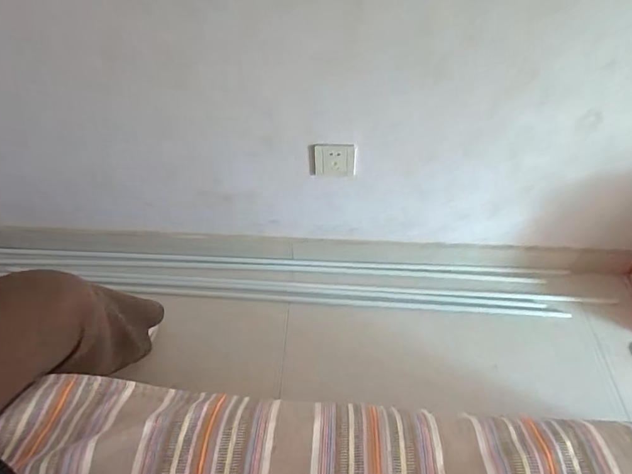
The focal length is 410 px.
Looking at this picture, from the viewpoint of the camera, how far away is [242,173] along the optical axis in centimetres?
93.7

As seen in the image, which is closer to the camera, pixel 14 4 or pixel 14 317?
pixel 14 317

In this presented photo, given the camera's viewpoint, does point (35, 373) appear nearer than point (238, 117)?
Yes

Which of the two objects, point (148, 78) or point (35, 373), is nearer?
point (35, 373)

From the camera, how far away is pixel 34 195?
1.055 m

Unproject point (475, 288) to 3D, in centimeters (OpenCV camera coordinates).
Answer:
(44.8, 14.3, 111.5)

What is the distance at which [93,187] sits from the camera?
3.321 feet

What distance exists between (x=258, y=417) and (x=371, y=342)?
641 mm

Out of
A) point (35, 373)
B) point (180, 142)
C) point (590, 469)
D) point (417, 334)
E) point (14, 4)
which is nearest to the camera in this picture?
point (590, 469)

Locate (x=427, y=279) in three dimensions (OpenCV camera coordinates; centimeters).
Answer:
(31.7, 12.0, 113.6)

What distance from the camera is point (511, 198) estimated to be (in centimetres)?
94.4

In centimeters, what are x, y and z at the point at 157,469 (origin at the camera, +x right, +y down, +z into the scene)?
(-14.5, 21.4, 38.1)

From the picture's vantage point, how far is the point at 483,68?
732 mm

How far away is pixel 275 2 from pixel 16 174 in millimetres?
786

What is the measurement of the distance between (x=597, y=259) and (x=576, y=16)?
732mm

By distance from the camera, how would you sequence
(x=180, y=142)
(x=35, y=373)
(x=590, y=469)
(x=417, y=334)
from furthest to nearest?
(x=417, y=334), (x=180, y=142), (x=35, y=373), (x=590, y=469)

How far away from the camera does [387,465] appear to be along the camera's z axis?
1.261 feet

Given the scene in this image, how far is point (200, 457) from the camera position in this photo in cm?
38.9

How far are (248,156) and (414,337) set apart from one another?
60.2 centimetres

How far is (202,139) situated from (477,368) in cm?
82.5

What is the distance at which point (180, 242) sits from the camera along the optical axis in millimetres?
1124

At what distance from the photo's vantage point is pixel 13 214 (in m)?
1.106

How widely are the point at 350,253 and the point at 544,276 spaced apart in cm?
55.6
